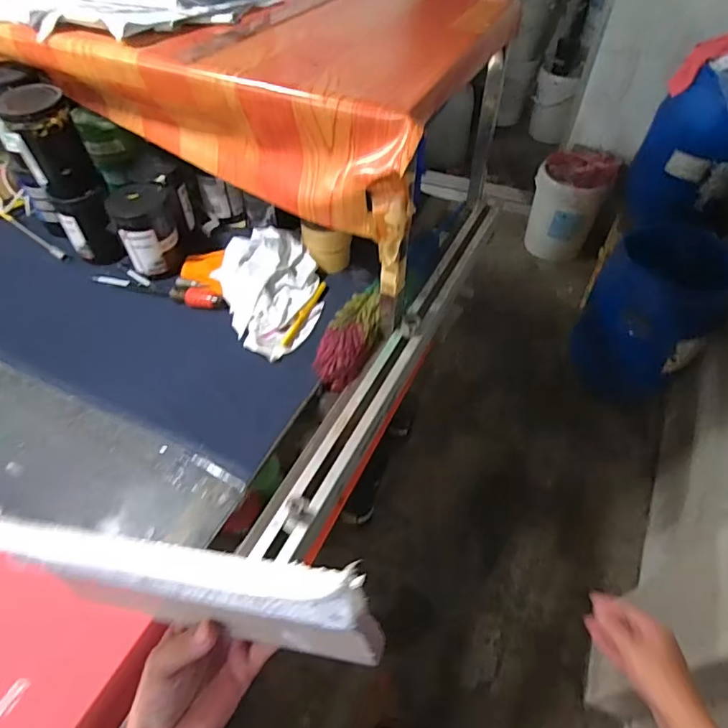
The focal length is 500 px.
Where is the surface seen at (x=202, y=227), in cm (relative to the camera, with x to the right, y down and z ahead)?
(-36.5, -30.8, 111.8)

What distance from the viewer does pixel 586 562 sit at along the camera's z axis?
1420mm

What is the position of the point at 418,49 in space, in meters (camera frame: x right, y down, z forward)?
(0.085, -0.495, 0.780)

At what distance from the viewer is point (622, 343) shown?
152.3 cm

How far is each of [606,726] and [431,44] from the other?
1.51 meters

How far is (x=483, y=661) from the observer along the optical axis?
1.27 m

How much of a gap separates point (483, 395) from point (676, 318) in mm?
640

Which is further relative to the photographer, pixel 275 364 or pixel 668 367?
pixel 668 367

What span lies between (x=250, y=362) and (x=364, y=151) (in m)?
0.41

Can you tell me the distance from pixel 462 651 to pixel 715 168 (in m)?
1.66

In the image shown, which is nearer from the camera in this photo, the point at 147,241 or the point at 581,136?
the point at 147,241

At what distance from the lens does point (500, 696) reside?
4.028 feet

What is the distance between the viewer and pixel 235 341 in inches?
36.01

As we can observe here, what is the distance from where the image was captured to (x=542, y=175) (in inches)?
81.58

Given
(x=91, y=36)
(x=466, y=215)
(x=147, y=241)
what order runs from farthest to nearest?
(x=466, y=215) > (x=147, y=241) > (x=91, y=36)

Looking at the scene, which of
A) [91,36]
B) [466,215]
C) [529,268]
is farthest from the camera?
[529,268]

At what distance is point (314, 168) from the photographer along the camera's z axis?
0.75 meters

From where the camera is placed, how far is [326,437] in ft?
2.51

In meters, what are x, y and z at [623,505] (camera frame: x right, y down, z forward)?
(0.789, 0.429, 1.510)

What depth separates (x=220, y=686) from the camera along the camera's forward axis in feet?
1.23

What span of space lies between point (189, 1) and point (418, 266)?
602mm

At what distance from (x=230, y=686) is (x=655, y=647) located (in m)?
0.42

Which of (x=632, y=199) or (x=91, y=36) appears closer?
(x=91, y=36)
